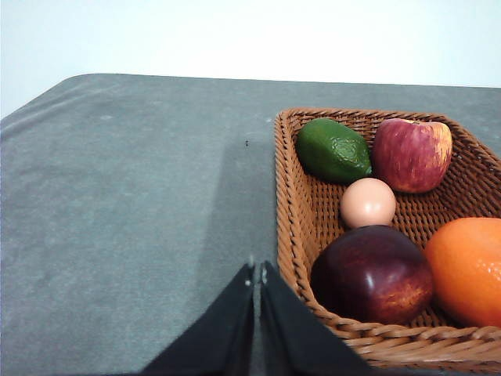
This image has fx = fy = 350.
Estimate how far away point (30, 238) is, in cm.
30.3
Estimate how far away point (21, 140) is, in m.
0.454
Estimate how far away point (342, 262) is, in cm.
20.3
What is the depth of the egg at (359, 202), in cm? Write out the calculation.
Physical span ≈ 4.4 cm
Edge pixels: (340, 204), (395, 200)
Span in pixels = √((395 − 340)² + (204 − 200)²) = 55 px
Depth = focal length × physical span ÷ span in pixels = 350 × 4.4 ÷ 55 = 28.0 cm
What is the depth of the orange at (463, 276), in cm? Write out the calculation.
Physical span ≈ 6.6 cm
Edge pixels: (463, 218), (463, 322)
Span in pixels = 322 − 218 = 104 px
Depth = focal length × physical span ÷ span in pixels = 350 × 6.6 ÷ 104 = 22.2 cm
